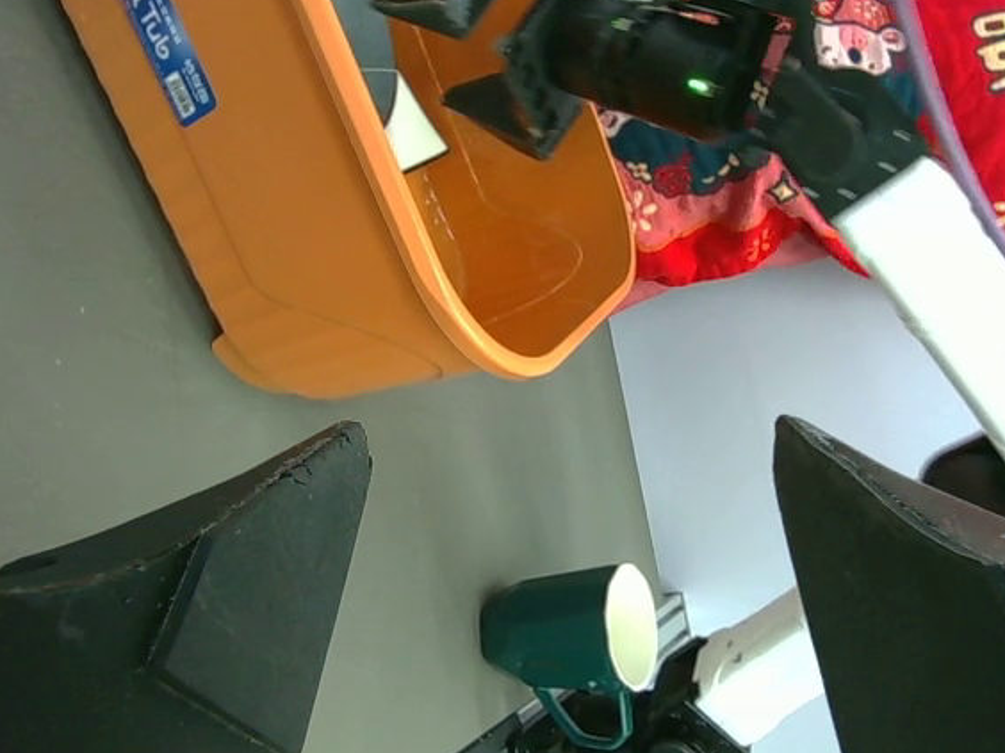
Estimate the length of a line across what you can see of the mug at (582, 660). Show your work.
Actual size ≈ 11.5 cm
Edge pixels: (499, 669), (656, 653)
Size in the image = sqrt((656 - 499)^2 + (669 - 653)^2) = 158 px
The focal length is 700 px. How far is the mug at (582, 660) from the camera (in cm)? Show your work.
Depth = focal length * actual size / size in the image = 700 * 11.5 / 158 = 50.9 cm
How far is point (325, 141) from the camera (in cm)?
27.3
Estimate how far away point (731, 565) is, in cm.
84.9
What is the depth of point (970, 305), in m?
0.342
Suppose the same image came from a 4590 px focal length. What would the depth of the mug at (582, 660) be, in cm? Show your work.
Depth = focal length * actual size / size in the image = 4590 * 11.5 / 158 = 334.1 cm
